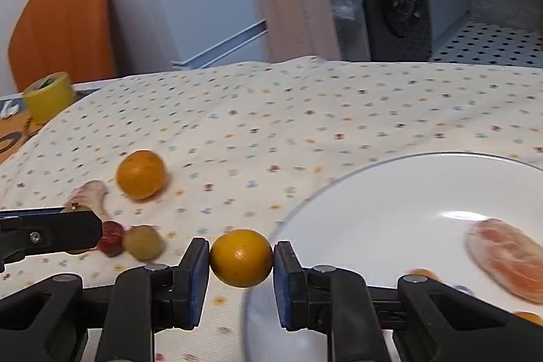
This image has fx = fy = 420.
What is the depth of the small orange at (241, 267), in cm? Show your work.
Physical span: about 2.0 cm
Endpoints: (241, 229), (241, 288)
Apparent span = 288 - 229 = 59 px
Depth = focal length * physical span / apparent span = 420 * 2.0 / 59 = 14.2 cm
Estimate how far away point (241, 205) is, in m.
0.32
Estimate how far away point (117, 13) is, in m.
1.16
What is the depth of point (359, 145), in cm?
34.7
